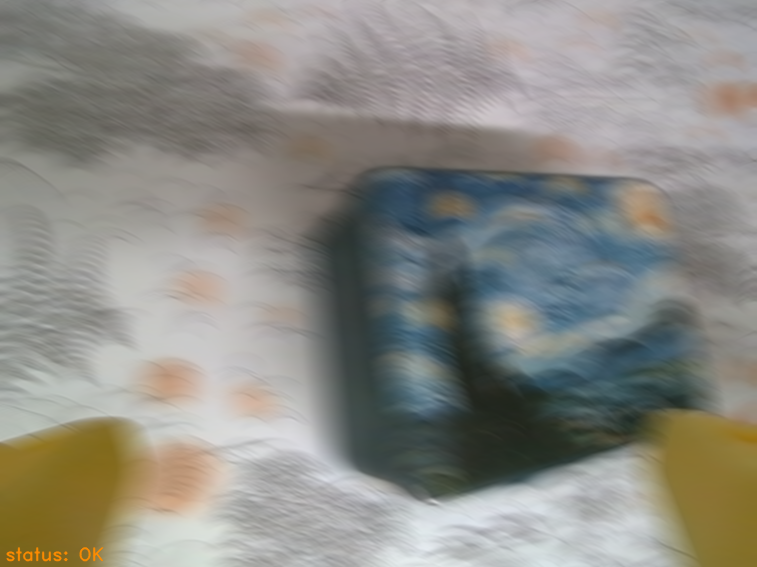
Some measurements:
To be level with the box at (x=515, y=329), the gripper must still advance 4.3 inches.
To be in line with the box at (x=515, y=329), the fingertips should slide 2.1 inches right.
